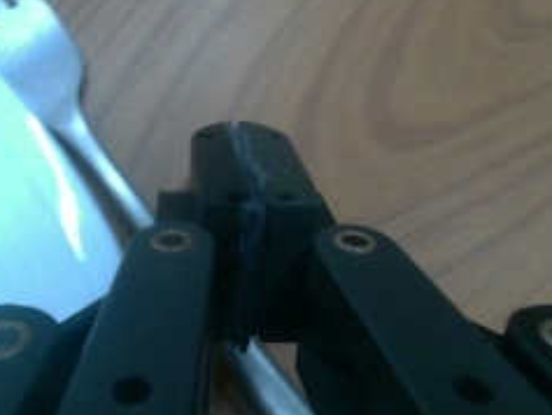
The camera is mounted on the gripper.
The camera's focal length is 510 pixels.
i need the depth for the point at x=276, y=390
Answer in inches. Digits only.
4.3
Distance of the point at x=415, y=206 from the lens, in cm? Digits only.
12.7
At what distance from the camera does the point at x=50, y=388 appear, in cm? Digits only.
5.6
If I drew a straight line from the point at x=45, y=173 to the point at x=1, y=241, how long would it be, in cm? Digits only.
1.2
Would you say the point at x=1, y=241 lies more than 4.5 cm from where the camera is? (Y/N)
Y
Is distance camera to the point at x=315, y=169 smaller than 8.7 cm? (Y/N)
N
